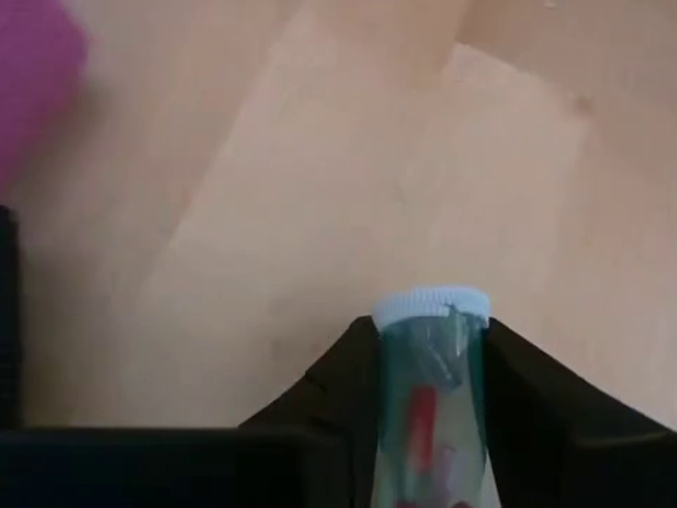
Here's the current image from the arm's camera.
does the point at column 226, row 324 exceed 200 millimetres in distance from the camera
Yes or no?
No
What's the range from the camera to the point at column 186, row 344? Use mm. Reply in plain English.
I'd estimate 132 millimetres.
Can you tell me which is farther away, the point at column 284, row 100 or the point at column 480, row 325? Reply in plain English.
That's the point at column 284, row 100.
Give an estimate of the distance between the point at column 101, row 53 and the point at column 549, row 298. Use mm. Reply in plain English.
Just about 163 millimetres.
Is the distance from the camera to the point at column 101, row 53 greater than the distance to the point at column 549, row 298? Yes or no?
Yes
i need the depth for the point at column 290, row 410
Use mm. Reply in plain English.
It's about 64 millimetres away.
